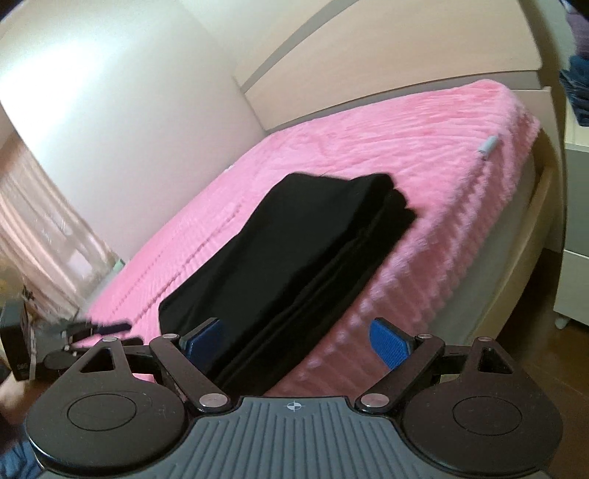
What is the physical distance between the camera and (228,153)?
1.58 m

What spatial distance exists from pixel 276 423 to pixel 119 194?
1669 mm

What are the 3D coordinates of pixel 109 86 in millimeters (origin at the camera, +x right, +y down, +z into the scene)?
(-1025, -933, 1109)

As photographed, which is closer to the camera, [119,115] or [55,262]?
[119,115]

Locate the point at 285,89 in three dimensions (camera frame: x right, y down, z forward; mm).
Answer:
(-25, -727, 1092)

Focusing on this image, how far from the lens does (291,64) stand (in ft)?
3.00

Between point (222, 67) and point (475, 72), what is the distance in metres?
1.46

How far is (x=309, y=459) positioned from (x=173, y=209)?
65.63 inches

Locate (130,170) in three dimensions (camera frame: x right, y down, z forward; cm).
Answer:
(-91.3, -46.5, 134.2)

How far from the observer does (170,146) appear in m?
1.41

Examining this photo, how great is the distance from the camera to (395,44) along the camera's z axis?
0.49 m

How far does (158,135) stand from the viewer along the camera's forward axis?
1.35 m

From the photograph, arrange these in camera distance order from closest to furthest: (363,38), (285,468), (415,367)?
(285,468)
(415,367)
(363,38)

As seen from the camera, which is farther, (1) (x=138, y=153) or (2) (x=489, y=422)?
(1) (x=138, y=153)

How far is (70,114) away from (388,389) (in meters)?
1.80

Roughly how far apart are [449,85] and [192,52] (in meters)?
1.47

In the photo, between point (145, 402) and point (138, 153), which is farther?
point (138, 153)

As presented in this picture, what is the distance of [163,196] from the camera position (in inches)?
58.14

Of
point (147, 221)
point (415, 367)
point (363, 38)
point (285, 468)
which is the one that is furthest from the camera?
point (147, 221)

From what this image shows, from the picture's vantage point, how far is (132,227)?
4.717 feet

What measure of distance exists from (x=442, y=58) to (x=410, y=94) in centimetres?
15.9

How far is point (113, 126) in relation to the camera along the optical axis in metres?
1.21

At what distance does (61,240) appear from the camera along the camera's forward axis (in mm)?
1793
